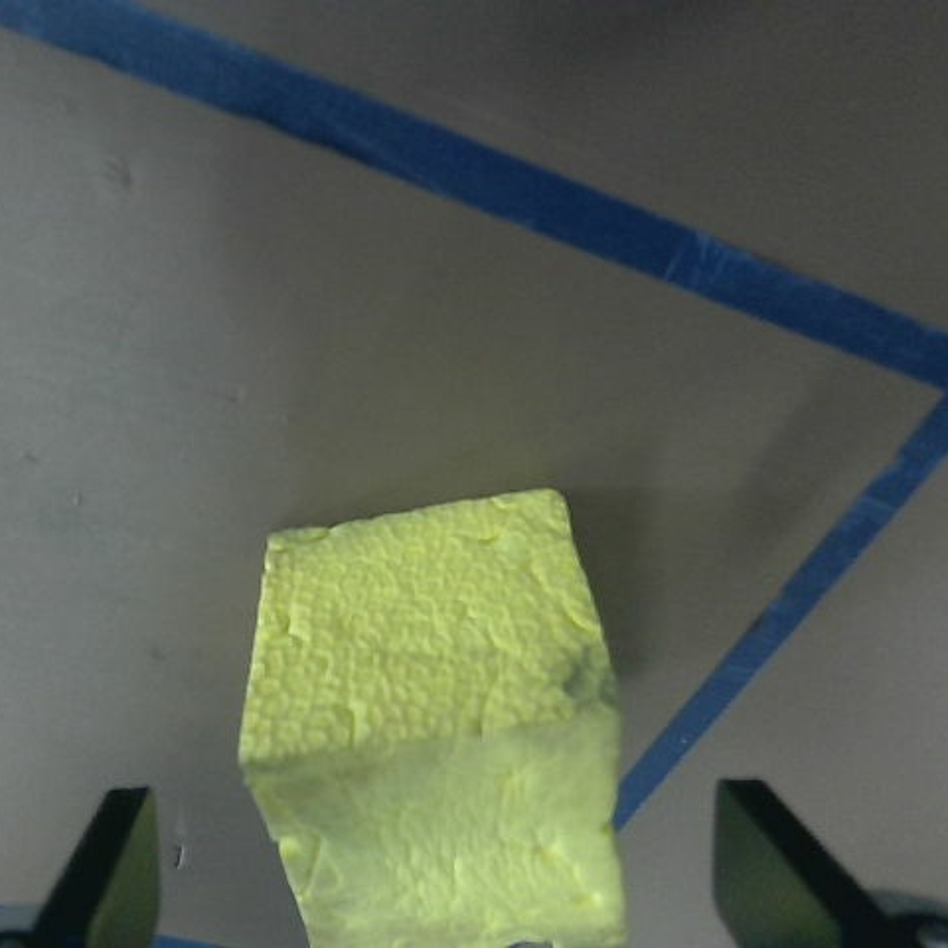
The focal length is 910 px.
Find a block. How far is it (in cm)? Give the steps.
Position in the image: (427, 751)
Opposite edges: (243, 726), (616, 717)
Apparent span = √((616 − 243)² + (726 − 717)²) = 373 px
Physical span ≈ 5.7 cm
Distance = focal length × physical span ÷ apparent span = 910 × 5.7 ÷ 373 = 13.9 cm
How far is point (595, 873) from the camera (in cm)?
15.1
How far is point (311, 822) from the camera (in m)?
0.144
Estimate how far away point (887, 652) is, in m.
0.206
